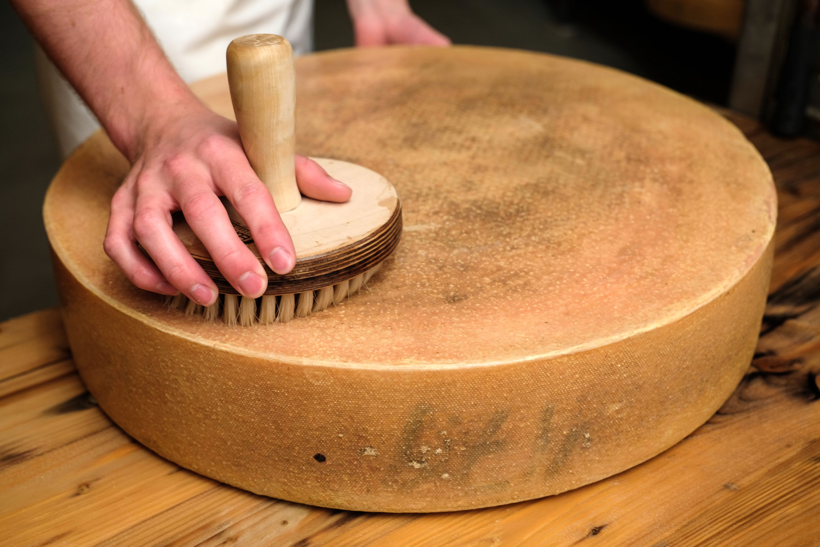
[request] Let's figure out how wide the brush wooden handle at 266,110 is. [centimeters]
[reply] 4.0
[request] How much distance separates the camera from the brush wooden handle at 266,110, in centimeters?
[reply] 82.1
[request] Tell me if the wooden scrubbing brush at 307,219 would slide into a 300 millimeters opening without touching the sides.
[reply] Yes.
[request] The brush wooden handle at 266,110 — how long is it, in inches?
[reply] 4.9
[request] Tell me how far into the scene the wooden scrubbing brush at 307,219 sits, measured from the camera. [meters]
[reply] 0.851
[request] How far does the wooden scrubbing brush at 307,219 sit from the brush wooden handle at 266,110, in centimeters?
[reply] 8.4
